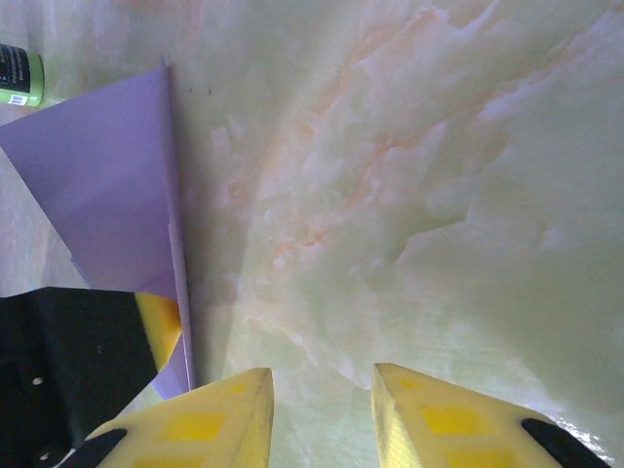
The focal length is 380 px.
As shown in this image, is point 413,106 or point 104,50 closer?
point 413,106

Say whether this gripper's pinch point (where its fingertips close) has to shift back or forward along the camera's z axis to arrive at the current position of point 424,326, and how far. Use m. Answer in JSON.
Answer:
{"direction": "forward", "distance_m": 0.026}

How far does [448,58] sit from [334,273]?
3.10 inches

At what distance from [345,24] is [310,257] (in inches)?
3.30

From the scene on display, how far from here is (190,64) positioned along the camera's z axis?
190mm

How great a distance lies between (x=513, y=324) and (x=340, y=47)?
0.104m

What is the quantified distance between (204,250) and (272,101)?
0.277 feet

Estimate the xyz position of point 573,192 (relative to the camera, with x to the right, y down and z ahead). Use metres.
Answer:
(0.062, -0.010, 0.091)

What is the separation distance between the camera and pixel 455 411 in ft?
0.227

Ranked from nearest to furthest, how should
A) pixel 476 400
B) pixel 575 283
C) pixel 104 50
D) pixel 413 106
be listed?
pixel 476 400
pixel 575 283
pixel 413 106
pixel 104 50

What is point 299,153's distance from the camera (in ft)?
0.483

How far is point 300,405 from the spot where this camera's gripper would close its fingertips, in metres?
0.075

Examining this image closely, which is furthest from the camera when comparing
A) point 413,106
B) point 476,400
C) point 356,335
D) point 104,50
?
point 104,50

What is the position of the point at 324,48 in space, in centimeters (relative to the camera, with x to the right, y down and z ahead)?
(0.3, -6.7, 13.5)

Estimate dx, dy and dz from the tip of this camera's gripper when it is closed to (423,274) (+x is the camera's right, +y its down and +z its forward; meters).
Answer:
(0.032, -0.024, 0.025)

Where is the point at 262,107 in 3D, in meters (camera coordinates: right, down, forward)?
(-0.022, -0.053, 0.158)

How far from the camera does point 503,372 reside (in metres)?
0.105

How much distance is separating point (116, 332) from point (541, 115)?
161mm

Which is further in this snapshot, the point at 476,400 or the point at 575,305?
the point at 575,305

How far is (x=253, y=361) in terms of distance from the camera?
17.7cm

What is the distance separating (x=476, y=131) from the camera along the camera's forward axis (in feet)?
0.341

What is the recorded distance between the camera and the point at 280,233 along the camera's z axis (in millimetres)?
158

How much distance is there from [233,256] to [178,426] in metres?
0.115

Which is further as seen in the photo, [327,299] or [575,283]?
[327,299]

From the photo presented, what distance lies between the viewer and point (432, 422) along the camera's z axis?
0.066 meters

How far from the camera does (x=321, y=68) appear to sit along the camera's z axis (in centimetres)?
13.7

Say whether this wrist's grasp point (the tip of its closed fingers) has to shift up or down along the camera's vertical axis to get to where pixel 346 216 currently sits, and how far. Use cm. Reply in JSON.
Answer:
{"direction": "up", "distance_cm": 4.3}
